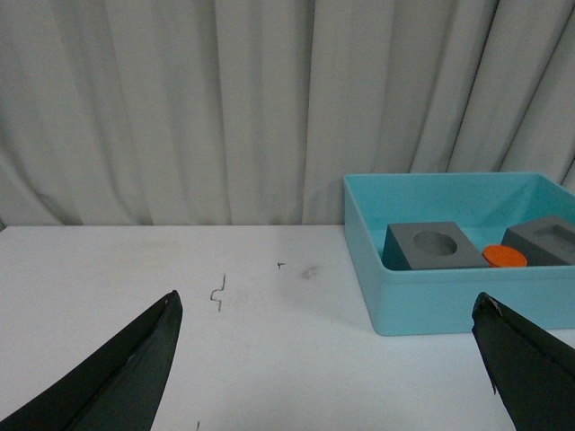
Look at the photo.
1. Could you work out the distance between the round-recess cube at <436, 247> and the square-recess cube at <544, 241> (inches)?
It comes to 5.4 in.
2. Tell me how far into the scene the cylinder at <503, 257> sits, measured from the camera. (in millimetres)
409 mm.
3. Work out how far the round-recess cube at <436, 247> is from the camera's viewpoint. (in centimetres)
It's roughly 43.5 cm from the lens.
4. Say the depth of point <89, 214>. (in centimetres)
Roughly 60.8 cm.
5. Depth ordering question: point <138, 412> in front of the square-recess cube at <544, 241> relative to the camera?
yes
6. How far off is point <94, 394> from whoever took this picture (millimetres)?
Looks like 64 mm.
